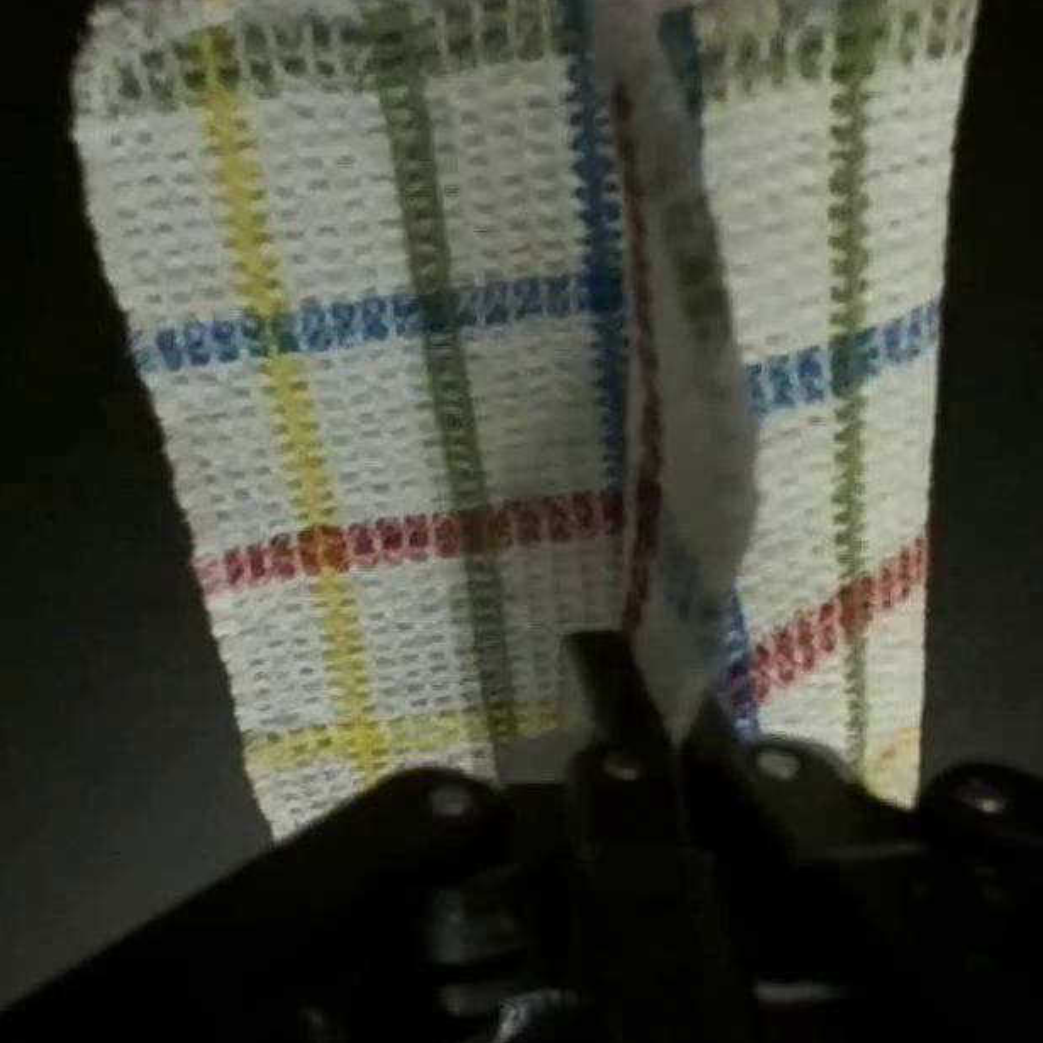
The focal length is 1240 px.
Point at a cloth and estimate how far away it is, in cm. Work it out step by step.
Location: (521, 234)
Edges: (158, 414), (931, 414)
Size in the image = 931 - 158 = 773 px
True size ≈ 13.9 cm
Depth = focal length · true size / size in the image = 1240 · 13.9 / 773 = 22.3 cm
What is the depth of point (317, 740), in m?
0.257
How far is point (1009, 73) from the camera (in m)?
0.200
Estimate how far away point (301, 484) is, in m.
0.231
